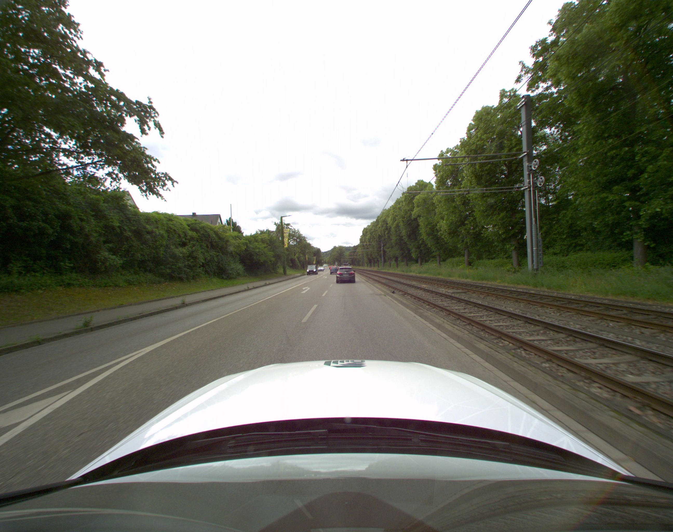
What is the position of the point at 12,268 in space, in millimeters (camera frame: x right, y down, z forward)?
(-13512, 163, 10344)

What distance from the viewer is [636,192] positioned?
10.6 metres

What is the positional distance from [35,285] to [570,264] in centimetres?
2675

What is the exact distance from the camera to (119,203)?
1517 centimetres

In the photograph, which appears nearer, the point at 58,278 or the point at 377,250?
the point at 58,278

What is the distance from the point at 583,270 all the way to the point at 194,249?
24417 millimetres

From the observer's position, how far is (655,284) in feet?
26.8

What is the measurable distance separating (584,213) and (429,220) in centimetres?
2039

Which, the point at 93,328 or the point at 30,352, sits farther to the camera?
the point at 93,328

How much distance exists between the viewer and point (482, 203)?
2091cm

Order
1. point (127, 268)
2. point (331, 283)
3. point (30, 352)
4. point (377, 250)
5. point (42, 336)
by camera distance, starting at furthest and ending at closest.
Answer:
point (377, 250) → point (331, 283) → point (127, 268) → point (42, 336) → point (30, 352)

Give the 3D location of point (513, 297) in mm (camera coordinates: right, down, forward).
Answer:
(7100, 1328, 10355)

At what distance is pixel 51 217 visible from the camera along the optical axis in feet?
37.6

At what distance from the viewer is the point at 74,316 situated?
9.31 meters

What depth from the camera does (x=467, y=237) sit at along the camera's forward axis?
87.9 ft

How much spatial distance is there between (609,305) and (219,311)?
13.3 metres

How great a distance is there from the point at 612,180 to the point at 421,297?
10259 millimetres

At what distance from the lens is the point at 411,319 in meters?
6.96

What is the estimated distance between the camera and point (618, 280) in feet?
32.0

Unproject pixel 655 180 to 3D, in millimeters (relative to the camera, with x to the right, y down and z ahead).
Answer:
(13070, -3428, 10484)

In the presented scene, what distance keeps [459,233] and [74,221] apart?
29.3 meters

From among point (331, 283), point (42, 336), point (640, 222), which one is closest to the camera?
point (42, 336)

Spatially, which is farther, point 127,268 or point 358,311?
point 127,268
